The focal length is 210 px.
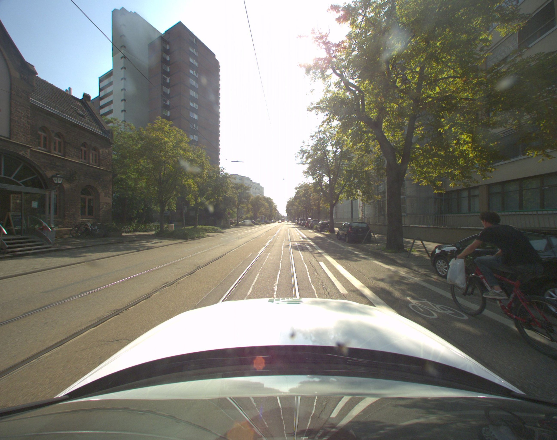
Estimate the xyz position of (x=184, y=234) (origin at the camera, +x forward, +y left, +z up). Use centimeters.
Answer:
(1783, 835, -137)

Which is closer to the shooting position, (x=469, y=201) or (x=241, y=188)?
(x=469, y=201)

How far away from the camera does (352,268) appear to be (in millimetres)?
6702

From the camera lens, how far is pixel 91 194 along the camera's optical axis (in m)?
16.3

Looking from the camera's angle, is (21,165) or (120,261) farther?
(21,165)

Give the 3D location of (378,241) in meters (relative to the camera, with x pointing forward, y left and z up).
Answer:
(14.50, -6.66, -1.54)

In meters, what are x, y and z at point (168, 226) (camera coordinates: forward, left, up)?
(29.80, 16.25, -1.15)

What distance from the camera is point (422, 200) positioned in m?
25.2

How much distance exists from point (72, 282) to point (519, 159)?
26.9m

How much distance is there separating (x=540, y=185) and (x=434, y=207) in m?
8.53

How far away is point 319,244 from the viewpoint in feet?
45.1

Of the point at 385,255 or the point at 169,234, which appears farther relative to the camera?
the point at 169,234

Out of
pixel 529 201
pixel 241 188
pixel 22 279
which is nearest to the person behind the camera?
pixel 22 279

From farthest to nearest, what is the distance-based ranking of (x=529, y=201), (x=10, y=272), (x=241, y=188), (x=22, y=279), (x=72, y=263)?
(x=241, y=188) → (x=529, y=201) → (x=72, y=263) → (x=10, y=272) → (x=22, y=279)

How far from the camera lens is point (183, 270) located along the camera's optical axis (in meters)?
6.46

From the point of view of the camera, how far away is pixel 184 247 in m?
12.4

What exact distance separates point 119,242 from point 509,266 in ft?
57.4

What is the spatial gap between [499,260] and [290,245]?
417 inches

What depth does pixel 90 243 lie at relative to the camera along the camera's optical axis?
40.5 feet

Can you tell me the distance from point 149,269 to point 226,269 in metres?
2.54

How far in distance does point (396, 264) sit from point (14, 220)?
1736cm

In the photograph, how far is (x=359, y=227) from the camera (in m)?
14.7

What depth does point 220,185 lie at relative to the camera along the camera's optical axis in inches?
1016
